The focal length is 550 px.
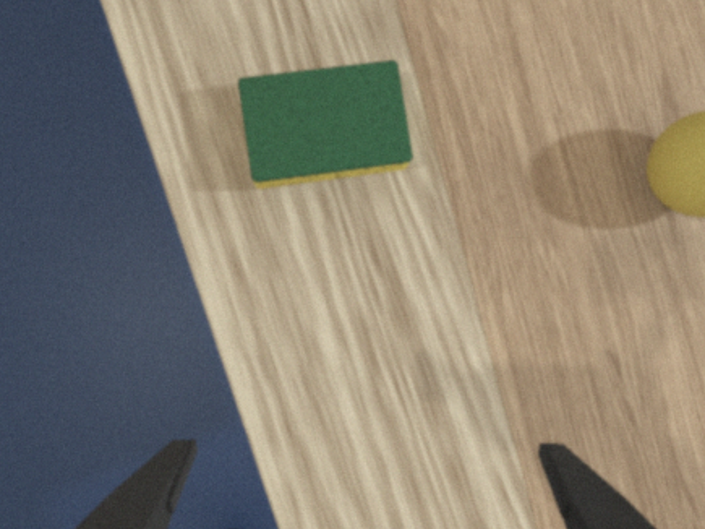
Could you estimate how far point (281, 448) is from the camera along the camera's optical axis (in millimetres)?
349

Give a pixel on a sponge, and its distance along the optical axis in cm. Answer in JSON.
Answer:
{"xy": [324, 124], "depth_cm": 33.9}

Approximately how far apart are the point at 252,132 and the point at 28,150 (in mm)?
1125

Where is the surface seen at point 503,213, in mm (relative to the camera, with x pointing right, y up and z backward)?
(101, 34, -368)

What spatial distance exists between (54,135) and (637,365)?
50.07 inches

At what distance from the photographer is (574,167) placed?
374mm

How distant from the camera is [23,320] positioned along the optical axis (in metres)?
1.205

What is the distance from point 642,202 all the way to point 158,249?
3.502 feet

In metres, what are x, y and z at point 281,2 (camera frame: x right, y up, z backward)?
(-0.048, 0.176, -0.369)

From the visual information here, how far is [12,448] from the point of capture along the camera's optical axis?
118.6cm

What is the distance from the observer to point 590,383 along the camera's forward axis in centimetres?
36.4

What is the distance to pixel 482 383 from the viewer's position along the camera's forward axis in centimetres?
36.1

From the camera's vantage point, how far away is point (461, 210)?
14.42 inches

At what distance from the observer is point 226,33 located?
36.5 cm
